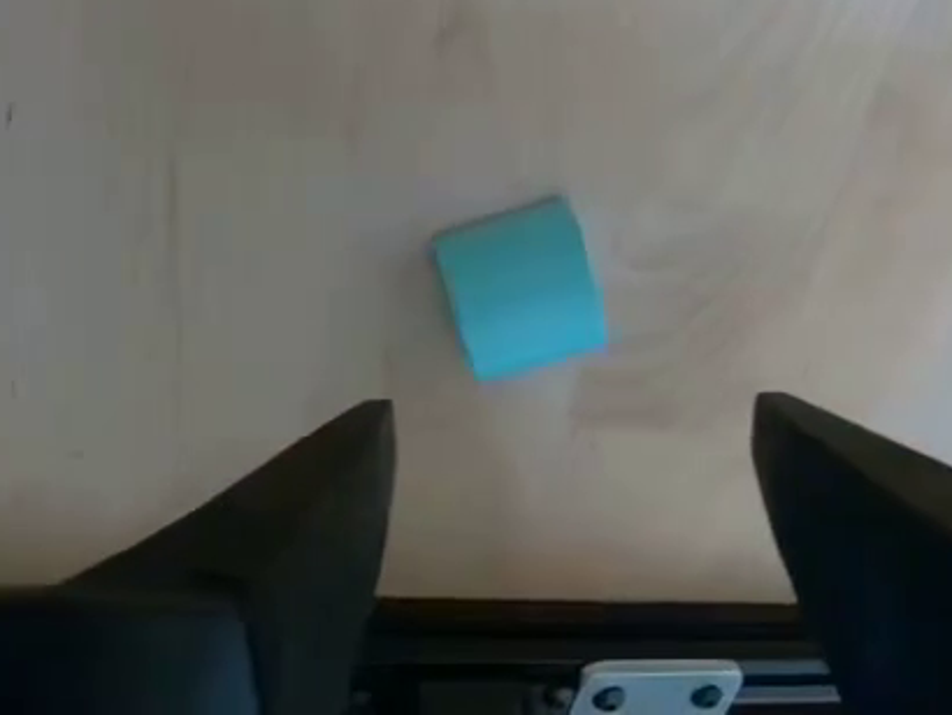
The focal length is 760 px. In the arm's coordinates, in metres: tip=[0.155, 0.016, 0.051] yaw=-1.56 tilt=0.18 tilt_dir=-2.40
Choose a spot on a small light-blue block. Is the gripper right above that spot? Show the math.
Small light-blue block: at (521, 286)
Spot straight below the gripper: (517, 279)
Offset right in the image ~ 0.001 m
Offset up in the image ~ -0.002 m
Image right, in the arm's axes = (cos(yaw), sin(yaw)) = (cos(-1.56), sin(-1.56)) = (0.011, -1.000)
Image up, in the arm's axes = (-sin(yaw), cos(yaw)) = (1.000, 0.011)
Move = offset right * image right + offset up * image up = 0.001 * (0.011, -1.000) + (-0.002) * (1.000, 0.011) = (-0.002, -0.001) m
New position = tip + move = (0.155, 0.016) + (-0.002, -0.001) = (0.153, 0.015) m
Distance to move = sqrt((-0.002)**2 + (-0.001)**2) = 0.002 m
Lined up (within 0.02 m)? 0.002 < 0.02, so yes
